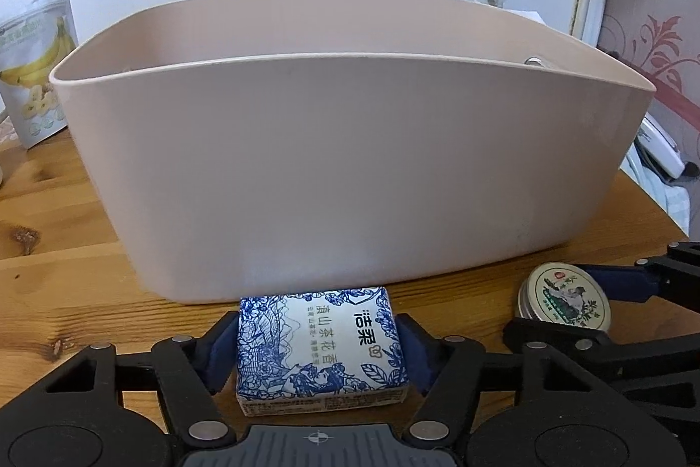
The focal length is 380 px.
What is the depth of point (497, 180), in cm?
13.8
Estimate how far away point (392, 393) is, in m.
0.121
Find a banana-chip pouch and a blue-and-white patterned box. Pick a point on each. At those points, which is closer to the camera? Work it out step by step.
Banana-chip pouch: pixel (25, 44), depth: about 26.0 cm
Blue-and-white patterned box: pixel (310, 350), depth: about 12.6 cm
Compare the depths: 12.6 < 26.0
Closer to the camera: blue-and-white patterned box
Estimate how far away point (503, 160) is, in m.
0.130
